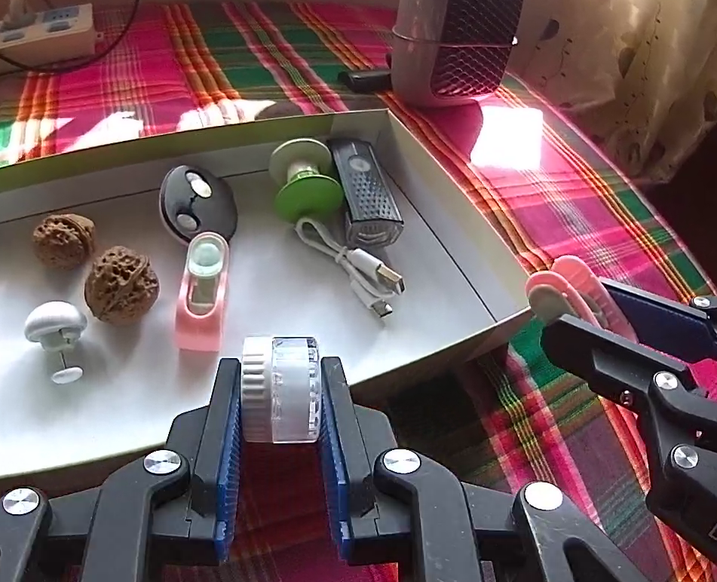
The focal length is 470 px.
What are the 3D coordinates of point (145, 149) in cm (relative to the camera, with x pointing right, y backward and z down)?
(-10.1, -20.0, -6.8)

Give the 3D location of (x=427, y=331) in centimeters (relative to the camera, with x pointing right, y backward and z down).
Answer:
(3.3, -21.5, 1.9)

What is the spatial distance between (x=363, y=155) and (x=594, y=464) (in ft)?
0.658

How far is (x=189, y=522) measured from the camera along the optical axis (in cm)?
6.7

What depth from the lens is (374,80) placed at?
34.8 cm

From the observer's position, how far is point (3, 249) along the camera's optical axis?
0.571 feet

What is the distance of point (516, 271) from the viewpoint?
211 millimetres

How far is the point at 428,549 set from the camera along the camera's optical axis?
6.3 cm

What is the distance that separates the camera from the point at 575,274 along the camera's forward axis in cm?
15.5

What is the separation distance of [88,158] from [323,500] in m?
0.183

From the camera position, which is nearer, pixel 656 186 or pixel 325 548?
pixel 325 548

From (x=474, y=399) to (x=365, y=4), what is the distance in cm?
49.3

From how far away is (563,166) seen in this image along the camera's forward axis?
0.355m

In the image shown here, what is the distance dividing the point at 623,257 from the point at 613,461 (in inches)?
6.30

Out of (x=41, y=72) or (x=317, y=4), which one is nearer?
(x=41, y=72)

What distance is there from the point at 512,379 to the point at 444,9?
23.9 cm

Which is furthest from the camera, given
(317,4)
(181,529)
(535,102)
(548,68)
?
(548,68)

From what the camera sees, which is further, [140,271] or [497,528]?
[140,271]

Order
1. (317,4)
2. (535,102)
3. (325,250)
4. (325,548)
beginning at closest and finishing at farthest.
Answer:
(325,548), (325,250), (535,102), (317,4)

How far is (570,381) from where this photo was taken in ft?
0.725

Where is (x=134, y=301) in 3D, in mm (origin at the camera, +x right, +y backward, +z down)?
(-85, -164, 5)

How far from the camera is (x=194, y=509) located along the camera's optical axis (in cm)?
7.0

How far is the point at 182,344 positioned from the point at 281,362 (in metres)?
0.081
